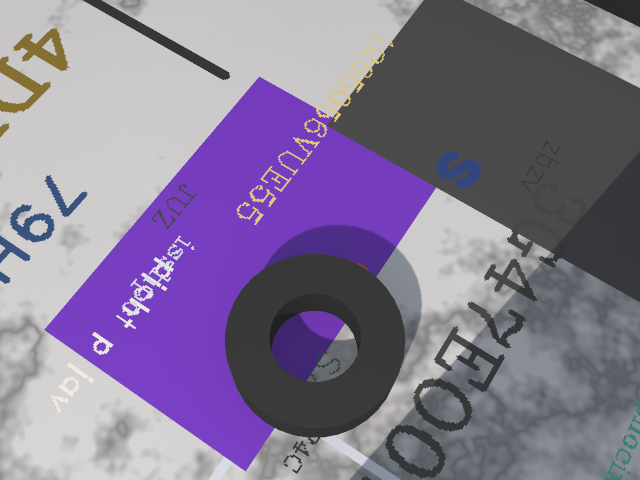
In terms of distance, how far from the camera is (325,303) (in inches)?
10.69

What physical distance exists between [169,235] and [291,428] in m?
0.093

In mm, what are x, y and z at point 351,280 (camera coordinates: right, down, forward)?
(11, 15, 265)

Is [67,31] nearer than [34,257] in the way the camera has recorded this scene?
No

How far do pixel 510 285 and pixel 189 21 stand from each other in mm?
185

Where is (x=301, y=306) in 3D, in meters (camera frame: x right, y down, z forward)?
(-0.007, 0.025, 0.273)

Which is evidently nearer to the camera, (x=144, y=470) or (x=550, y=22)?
(x=144, y=470)

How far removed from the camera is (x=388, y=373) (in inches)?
9.90

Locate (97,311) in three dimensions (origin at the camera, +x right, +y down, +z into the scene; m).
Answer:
(-0.084, 0.027, 0.279)

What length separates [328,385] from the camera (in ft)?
0.819

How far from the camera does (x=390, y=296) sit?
263 millimetres

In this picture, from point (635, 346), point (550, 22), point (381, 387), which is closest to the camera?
point (381, 387)

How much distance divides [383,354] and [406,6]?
0.174 metres

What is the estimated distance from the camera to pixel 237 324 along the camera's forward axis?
25.8 cm

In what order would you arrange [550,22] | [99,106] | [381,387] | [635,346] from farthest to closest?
[550,22] → [99,106] → [635,346] → [381,387]

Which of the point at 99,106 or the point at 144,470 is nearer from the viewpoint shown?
the point at 144,470

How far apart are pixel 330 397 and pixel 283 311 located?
3.7 centimetres

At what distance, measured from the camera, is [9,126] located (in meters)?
0.312

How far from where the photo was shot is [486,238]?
0.294 meters

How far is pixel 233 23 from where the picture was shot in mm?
337

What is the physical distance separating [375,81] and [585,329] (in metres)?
0.137

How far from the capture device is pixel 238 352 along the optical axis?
9.99 inches
